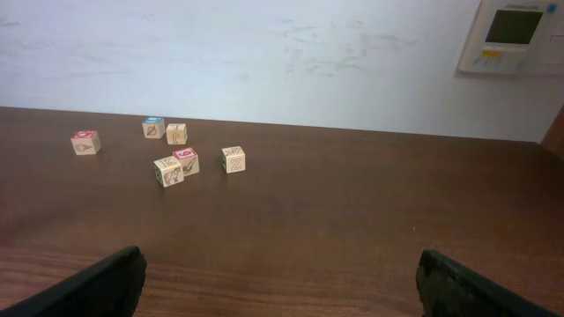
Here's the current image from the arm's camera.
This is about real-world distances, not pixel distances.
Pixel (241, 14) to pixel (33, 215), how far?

Estimated: 46.8 centimeters.

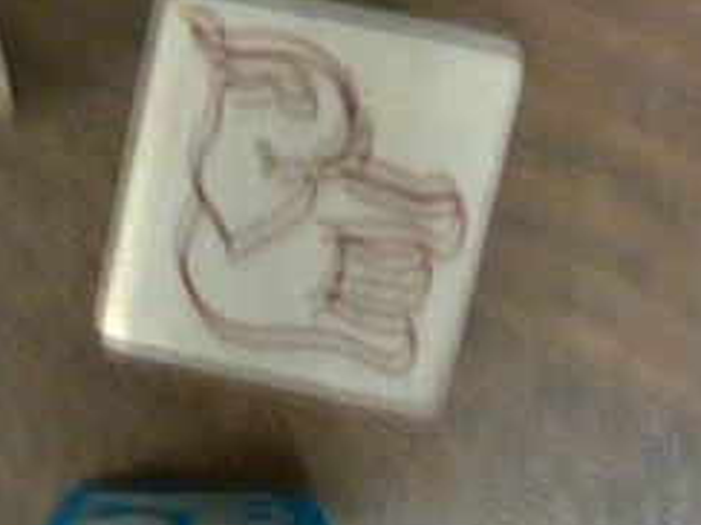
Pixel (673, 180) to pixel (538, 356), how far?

Estimated: 2.5 centimeters.

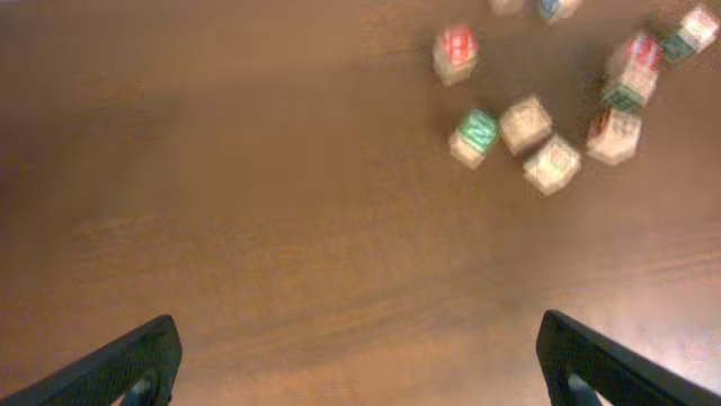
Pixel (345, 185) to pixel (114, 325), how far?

Estimated: 23.0 centimeters.

